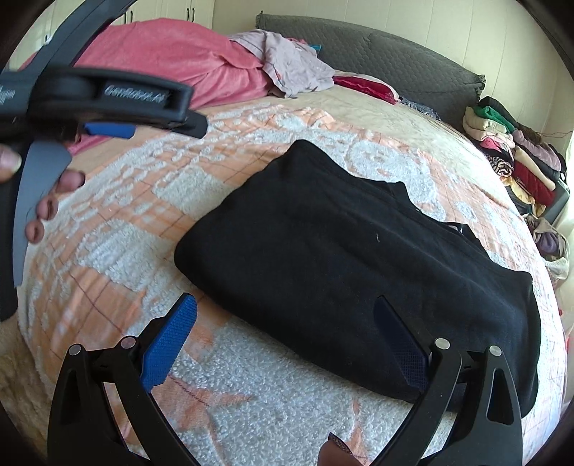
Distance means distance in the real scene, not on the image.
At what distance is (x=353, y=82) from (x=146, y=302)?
159.5 cm

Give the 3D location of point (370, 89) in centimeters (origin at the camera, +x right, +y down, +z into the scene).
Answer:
(54.8, -93.6, 111.6)

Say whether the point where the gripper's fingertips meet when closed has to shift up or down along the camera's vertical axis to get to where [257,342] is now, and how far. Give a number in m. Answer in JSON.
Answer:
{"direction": "down", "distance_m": 0.037}

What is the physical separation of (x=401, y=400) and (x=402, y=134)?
706mm

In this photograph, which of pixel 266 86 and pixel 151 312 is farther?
pixel 266 86

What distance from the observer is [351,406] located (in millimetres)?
111

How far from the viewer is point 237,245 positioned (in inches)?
6.23

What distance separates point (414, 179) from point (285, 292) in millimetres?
354

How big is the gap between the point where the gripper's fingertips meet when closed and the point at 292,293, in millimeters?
10

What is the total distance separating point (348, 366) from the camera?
11.4cm

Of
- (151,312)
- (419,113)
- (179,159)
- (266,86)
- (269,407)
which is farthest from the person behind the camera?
(419,113)

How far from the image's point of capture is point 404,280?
154 mm

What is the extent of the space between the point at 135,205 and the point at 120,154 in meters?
0.177

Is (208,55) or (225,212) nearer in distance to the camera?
(225,212)

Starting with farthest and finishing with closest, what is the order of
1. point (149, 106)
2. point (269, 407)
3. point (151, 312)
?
point (151, 312), point (269, 407), point (149, 106)

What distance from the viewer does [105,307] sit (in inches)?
4.98

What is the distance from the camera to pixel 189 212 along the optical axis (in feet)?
0.710

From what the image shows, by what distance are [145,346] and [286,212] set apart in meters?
0.153

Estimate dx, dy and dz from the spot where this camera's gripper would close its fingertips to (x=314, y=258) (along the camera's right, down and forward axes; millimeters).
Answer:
(20, -19, 31)

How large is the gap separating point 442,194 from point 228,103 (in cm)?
60.2

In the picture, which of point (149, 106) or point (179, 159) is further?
point (179, 159)

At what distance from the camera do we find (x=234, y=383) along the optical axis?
0.115 m

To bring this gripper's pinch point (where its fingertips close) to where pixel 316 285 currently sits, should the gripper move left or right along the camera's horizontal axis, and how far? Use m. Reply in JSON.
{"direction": "right", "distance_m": 0.020}

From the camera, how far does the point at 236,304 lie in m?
0.135

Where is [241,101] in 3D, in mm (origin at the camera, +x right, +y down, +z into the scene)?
(-134, -409, 576)

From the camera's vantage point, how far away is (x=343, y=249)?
169 mm

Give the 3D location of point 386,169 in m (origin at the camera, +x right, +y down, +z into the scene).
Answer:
(0.181, -0.118, 0.353)
